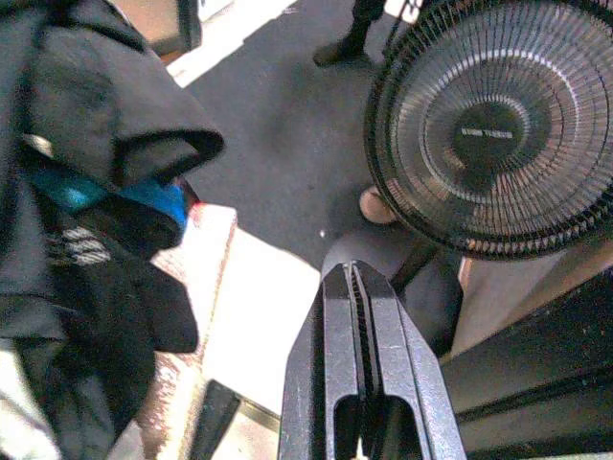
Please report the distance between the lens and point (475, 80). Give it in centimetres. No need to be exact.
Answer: 46 cm.
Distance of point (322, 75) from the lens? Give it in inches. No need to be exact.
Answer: The camera is 45 in from point (322, 75).
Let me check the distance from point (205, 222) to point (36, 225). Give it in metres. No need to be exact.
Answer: Straight line: 0.45 m.
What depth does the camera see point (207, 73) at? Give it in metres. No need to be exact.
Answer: 1.05 m or so.
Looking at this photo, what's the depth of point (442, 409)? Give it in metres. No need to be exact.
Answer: Around 0.07 m.
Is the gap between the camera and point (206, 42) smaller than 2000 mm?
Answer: Yes.
